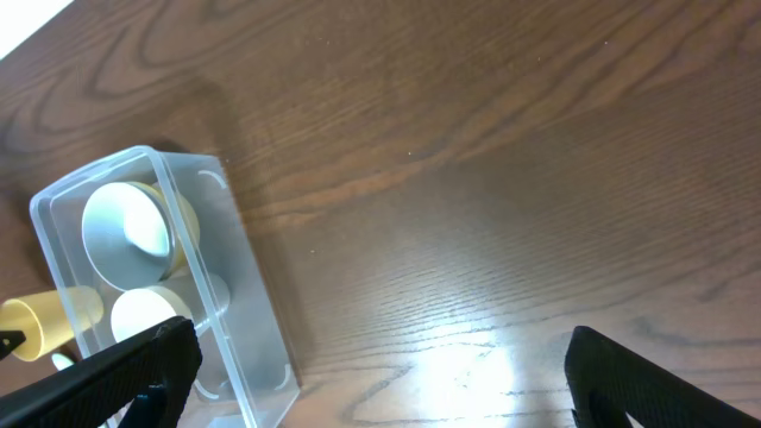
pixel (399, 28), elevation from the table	0.0 centimetres
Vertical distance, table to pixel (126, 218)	3.6 centimetres
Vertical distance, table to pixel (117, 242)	3.9 centimetres
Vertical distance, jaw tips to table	27.8 centimetres
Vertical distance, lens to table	36.2 centimetres
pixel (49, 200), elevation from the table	9.3 centimetres
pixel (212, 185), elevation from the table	2.0 centimetres
